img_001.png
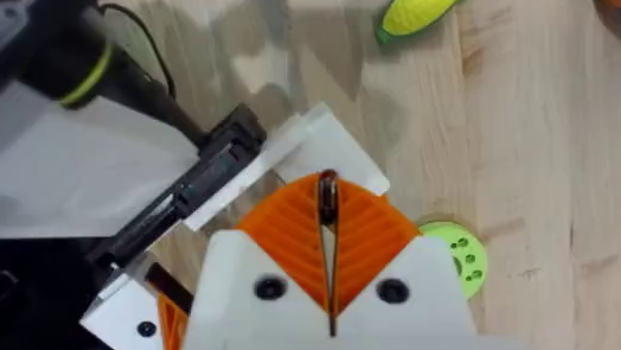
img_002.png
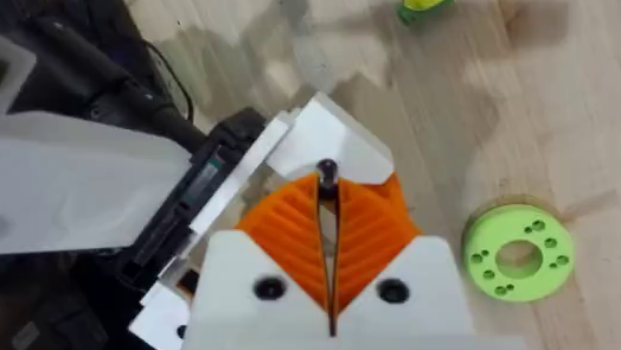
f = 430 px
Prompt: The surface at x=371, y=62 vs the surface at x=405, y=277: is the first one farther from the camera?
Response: Yes.

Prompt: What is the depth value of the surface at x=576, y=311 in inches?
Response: The surface at x=576, y=311 sits about 16 inches away.

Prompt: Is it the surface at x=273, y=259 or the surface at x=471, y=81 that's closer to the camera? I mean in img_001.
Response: Should be the surface at x=273, y=259.

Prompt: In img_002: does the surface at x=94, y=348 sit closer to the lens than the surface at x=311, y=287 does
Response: No.

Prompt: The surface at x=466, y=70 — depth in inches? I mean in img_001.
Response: The surface at x=466, y=70 sits about 15 inches away.

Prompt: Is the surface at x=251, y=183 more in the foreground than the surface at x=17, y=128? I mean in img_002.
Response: No.

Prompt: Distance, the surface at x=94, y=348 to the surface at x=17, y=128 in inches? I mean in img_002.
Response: Approximately 73 inches.

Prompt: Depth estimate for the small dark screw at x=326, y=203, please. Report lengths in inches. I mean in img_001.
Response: Around 7 inches.

